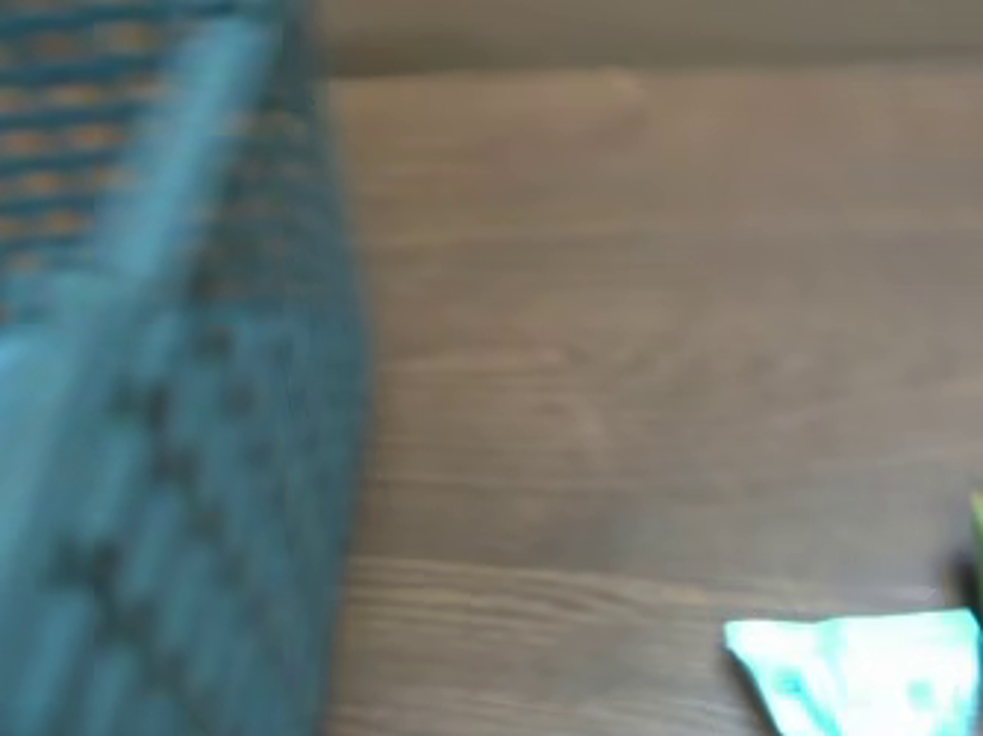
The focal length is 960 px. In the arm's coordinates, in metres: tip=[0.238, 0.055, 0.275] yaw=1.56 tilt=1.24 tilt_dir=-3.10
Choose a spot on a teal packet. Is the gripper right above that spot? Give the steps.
Teal packet: at (866, 681)
Going straight down, the gripper lands: below the image
Gap right in the image ≈ 0.106 m
Gap up in the image ≈ 0.095 m
Image right, in the arm's axes = (cos(yaw), sin(yaw)) = (cos(1.56), sin(1.56)) = (0.011, 1.000)
Image up, in the arm's axes = (-sin(yaw), cos(yaw)) = (-1.000, 0.011)
Move = gap right × image right + gap up × image up = 0.106 × (0.011, 1.000) + 0.095 × (-1.000, 0.011) = (-0.094, 0.107) m
Goal = tip + move = (0.238, 0.055) + (-0.094, 0.107) = (0.144, 0.162) m
Distance to move = √((-0.094)² + 0.107²) = 0.142 m
Lined up (within 0.02 m)? 0.142 ≥ 0.02, so no
